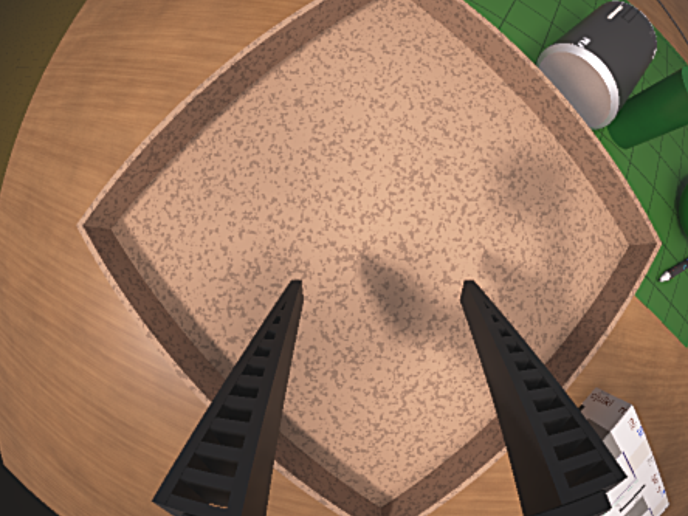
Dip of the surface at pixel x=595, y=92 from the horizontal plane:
90 deg
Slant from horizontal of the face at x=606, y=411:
90 deg
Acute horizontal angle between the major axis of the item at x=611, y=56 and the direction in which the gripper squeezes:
42 deg
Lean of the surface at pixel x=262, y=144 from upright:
90 deg
